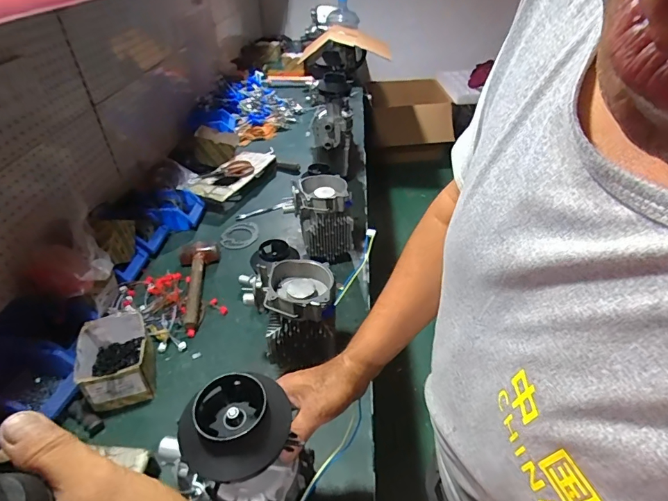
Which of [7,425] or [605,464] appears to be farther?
[7,425]

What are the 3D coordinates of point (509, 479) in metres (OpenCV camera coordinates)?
(0.106, 0.138, 0.246)

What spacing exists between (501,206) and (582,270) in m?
0.08

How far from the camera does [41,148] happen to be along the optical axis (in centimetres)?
96.3

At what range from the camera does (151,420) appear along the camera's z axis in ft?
2.44

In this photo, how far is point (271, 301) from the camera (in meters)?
0.68

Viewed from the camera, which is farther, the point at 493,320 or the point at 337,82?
the point at 337,82

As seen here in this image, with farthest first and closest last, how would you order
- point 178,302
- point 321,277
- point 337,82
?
point 337,82, point 178,302, point 321,277

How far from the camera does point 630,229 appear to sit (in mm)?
169

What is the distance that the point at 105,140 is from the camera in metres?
1.22

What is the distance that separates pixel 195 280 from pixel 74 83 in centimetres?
65.8

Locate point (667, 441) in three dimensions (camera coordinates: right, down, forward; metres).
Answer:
(0.124, 0.071, 0.151)

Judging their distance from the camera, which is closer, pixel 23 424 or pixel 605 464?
pixel 605 464

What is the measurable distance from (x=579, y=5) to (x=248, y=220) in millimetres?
1082

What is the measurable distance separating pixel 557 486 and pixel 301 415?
30.7 centimetres

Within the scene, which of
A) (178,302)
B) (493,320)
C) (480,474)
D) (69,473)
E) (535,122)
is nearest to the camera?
(69,473)

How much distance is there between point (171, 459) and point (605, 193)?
48.7 cm

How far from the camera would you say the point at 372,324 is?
0.49m

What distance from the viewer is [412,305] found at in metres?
0.48

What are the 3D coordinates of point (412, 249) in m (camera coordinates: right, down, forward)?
(0.093, -0.001, 0.477)

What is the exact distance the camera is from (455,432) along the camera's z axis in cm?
32.7

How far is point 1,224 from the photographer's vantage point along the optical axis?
84.8 cm

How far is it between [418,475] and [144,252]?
1.07 meters
